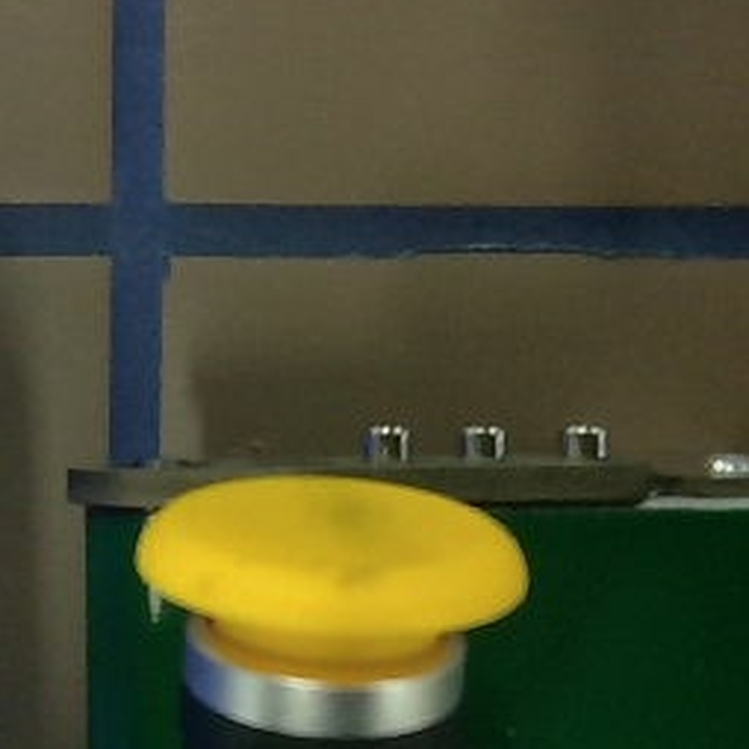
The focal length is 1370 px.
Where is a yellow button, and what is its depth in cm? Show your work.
Pixel: (319, 573)
Endpoints: (136, 565), (524, 586)
Apparent span = √((524 - 136)² + (586 - 565)²) = 389 px
Physical span ≈ 4.2 cm
Depth = focal length · physical span / apparent span = 1370 · 4.2 / 389 = 14.8 cm
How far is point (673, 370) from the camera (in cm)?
25.7
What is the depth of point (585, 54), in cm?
25.4
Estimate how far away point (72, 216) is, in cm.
25.7
